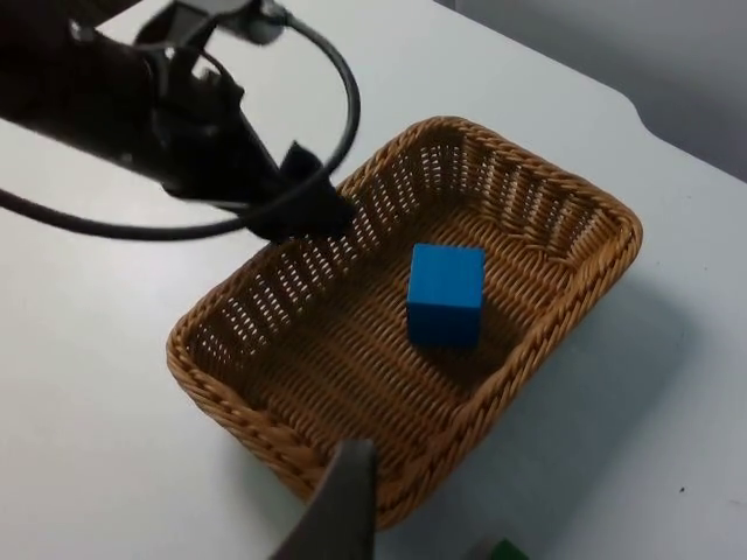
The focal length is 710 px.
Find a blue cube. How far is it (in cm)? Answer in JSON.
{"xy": [447, 274], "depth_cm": 48.0}
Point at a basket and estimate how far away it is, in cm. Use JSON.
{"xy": [297, 355], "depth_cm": 51.4}
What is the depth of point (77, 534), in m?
0.459
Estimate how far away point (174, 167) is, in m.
0.370
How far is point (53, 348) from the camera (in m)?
0.541
